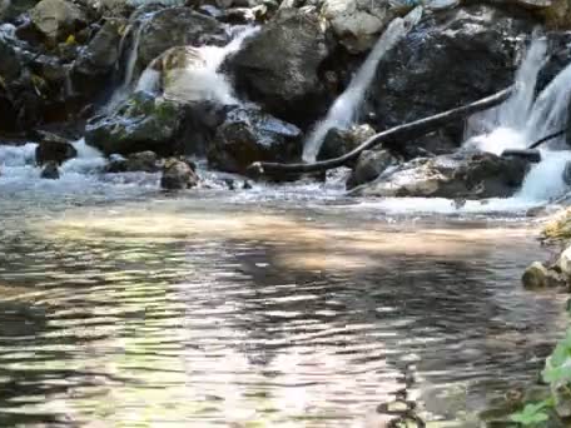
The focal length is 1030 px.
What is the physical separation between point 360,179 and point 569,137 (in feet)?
10.5

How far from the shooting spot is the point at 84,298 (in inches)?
243

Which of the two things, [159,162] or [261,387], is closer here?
[261,387]

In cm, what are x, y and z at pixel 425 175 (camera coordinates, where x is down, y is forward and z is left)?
(-52, 1390, -189)

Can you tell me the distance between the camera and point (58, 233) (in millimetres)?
9663

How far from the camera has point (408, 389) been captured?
4.21 meters

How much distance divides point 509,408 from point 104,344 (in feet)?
6.68

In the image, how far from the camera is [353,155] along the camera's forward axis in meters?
15.5

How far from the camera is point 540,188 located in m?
13.6

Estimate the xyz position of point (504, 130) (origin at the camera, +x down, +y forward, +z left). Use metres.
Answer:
(-1.37, 16.92, -3.59)

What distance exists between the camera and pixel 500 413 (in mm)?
3825

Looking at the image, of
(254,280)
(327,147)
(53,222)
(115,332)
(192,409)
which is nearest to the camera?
(192,409)

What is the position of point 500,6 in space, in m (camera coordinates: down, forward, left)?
(-3.69, 18.36, -3.83)

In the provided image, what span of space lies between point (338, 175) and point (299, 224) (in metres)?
6.29

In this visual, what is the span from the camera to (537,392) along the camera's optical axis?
382cm

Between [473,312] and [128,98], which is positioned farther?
[128,98]

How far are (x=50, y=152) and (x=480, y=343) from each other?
15124 mm

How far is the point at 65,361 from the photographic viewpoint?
4626 millimetres

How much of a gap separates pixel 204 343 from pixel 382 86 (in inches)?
575

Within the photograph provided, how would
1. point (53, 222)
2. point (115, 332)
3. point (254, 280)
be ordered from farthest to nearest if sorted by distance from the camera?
point (53, 222) > point (254, 280) > point (115, 332)

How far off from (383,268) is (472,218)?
13.6 feet

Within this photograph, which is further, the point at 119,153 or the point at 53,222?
the point at 119,153

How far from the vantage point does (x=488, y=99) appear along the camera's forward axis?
53.5 ft
